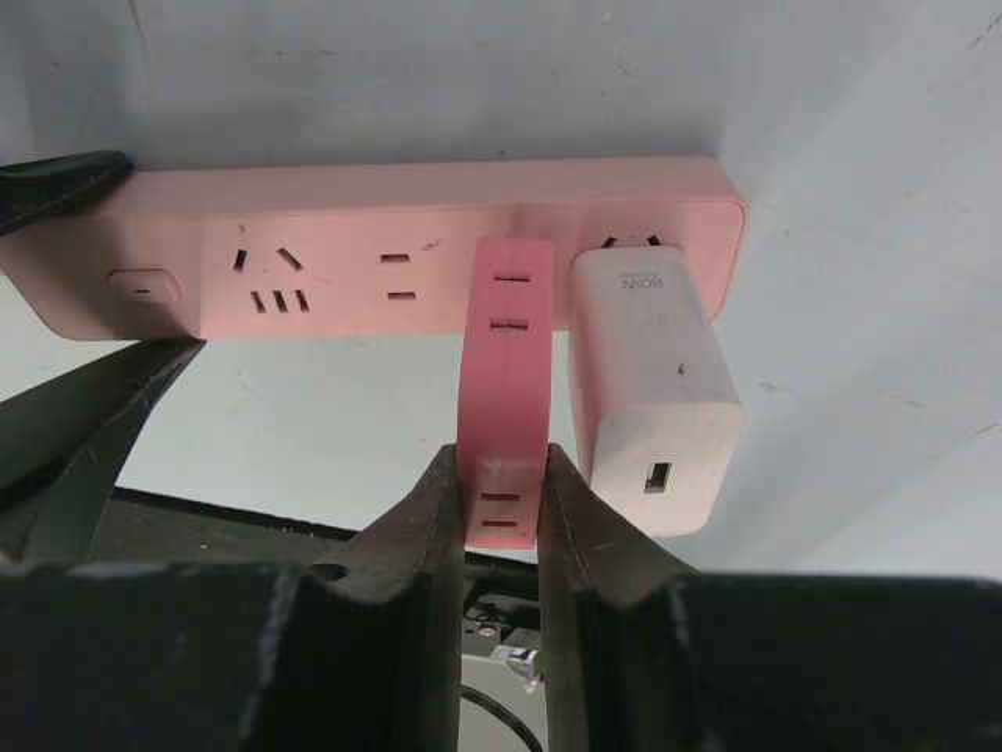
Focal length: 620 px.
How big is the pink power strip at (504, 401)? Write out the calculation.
Physical span ≈ 7.1 cm
Endpoints: (499, 548), (510, 239)
Span in pixels = √((510 - 499)² + (548 - 239)²) = 309 px
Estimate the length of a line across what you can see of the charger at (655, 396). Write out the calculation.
Physical span ≈ 7.5 cm
Endpoints: (640, 248), (670, 535)
Span in pixels = √((670 - 640)² + (535 - 248)²) = 289 px
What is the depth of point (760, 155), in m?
0.174
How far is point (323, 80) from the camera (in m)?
0.159
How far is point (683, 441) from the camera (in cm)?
13.8
